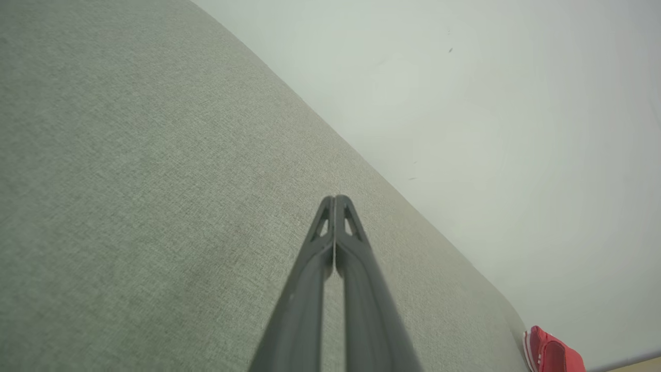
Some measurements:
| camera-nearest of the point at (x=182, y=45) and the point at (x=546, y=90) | The point at (x=182, y=45). |
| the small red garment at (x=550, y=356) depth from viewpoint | 41 centimetres. |
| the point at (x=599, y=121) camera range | 53 centimetres. |
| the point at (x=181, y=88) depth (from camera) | 23 centimetres. |
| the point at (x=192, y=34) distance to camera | 30 centimetres. |
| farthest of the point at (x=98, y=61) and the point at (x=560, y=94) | The point at (x=560, y=94). |
